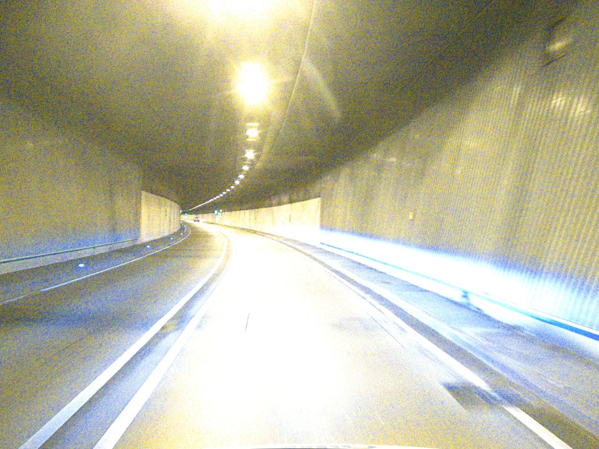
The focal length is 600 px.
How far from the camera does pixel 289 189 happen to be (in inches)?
1954

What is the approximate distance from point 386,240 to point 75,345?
442 inches

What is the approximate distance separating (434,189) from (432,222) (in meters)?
0.69

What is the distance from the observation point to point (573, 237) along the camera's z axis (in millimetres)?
6873

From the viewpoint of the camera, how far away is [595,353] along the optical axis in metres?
6.43

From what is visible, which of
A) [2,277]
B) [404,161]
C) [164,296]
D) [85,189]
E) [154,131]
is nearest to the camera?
[164,296]

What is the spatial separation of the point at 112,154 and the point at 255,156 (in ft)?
37.2

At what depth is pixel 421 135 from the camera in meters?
14.0

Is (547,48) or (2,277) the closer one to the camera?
(547,48)

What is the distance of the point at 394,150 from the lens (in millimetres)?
16789

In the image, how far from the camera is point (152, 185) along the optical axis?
119 ft

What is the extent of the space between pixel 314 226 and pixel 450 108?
23.8 meters

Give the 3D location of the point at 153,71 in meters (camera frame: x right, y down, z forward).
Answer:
(-3.42, -3.42, 14.15)

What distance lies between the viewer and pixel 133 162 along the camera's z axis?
92.8 ft

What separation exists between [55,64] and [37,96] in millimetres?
2153

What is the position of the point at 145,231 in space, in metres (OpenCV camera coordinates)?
(-8.53, 0.38, 33.43)

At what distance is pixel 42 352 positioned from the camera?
701 centimetres

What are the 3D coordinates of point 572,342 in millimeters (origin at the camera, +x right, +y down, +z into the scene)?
(3128, 1289, 6952)

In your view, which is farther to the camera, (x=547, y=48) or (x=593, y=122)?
(x=547, y=48)

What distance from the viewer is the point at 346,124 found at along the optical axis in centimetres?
2162

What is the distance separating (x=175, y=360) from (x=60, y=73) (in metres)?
10.3

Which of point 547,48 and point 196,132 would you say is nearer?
point 547,48

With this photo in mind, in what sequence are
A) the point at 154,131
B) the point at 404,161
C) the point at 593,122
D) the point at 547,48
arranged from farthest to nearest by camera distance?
the point at 154,131, the point at 404,161, the point at 547,48, the point at 593,122
